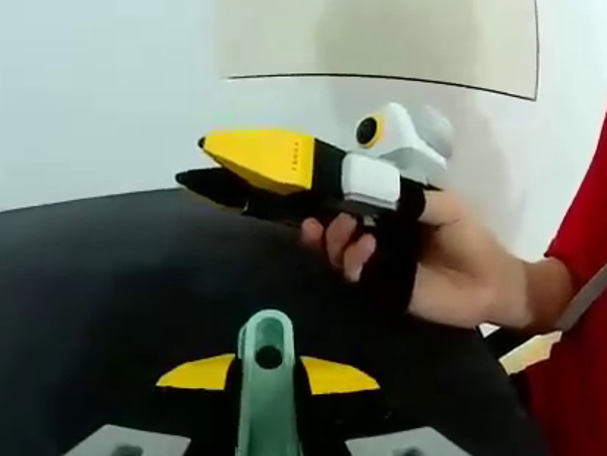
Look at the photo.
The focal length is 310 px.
The depth at point (x=406, y=131) is 20.1 centimetres.
Along the camera's viewing axis, point (x=290, y=112) is 41.0 centimetres out.
From where the picture was taken, point (x=235, y=15) is about 32.8 centimetres away.
